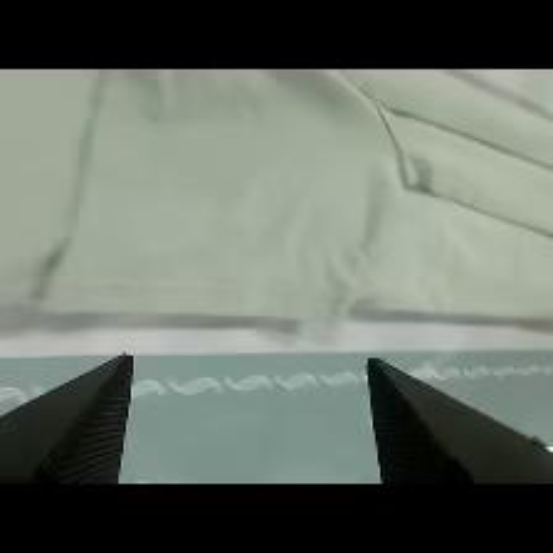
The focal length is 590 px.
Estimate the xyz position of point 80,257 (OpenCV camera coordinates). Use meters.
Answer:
(-0.085, -0.013, 0.283)

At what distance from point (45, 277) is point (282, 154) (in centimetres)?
14.6

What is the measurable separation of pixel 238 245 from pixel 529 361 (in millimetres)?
301

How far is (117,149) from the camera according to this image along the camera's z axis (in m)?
0.285

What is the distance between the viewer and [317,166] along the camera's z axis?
1.149 feet

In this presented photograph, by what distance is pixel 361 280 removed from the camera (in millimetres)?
380

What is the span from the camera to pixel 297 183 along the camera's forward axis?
0.343m

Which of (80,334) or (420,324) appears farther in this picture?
(420,324)

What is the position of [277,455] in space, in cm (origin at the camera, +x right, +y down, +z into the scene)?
(1.2, 10.4, 36.5)

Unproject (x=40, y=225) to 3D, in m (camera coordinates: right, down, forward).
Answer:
(-0.099, -0.028, 0.271)

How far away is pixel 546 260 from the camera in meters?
0.489

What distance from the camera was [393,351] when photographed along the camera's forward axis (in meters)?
0.406

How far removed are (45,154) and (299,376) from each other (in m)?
0.194

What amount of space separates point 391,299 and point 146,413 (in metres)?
0.180

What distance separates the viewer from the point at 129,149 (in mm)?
288

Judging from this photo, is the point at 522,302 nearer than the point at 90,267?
No

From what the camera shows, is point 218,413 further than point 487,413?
No

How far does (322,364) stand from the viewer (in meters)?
0.374

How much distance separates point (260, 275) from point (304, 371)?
0.233 feet

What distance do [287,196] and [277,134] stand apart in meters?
0.035

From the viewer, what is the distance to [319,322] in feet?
1.205
